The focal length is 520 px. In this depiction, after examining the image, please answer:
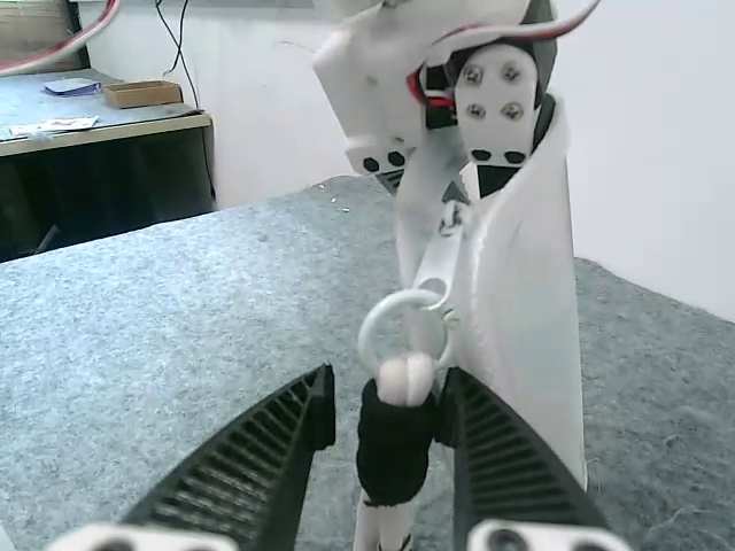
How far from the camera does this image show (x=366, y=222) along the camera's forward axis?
53.2cm

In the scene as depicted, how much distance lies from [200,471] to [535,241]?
110 mm

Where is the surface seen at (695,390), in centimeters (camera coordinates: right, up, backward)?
(20.4, -7.4, -33.4)

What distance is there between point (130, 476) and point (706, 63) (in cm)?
48.9

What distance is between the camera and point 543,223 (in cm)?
15.4

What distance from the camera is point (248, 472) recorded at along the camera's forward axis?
0.091 meters

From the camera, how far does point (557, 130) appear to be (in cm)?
14.8

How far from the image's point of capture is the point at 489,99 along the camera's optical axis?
13.2 centimetres

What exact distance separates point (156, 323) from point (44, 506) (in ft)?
0.496

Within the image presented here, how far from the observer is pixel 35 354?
14.26 inches

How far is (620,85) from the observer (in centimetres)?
45.6

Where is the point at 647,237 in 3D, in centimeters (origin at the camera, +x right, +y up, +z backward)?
(24.6, 3.6, -47.5)

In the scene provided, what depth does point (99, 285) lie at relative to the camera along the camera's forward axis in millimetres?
434

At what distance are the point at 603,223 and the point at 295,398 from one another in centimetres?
46.2

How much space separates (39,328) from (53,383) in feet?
0.230

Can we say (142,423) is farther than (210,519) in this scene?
Yes

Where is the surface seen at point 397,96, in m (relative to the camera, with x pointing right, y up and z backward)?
(0.006, 0.049, -0.143)

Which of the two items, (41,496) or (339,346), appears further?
(339,346)

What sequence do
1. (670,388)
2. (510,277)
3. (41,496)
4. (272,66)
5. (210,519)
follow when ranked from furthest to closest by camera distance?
1. (272,66)
2. (670,388)
3. (41,496)
4. (510,277)
5. (210,519)

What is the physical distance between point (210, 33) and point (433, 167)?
1063 mm

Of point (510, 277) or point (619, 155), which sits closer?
point (510, 277)

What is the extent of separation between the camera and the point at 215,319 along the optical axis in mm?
393

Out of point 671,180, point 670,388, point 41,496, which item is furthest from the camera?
point 671,180
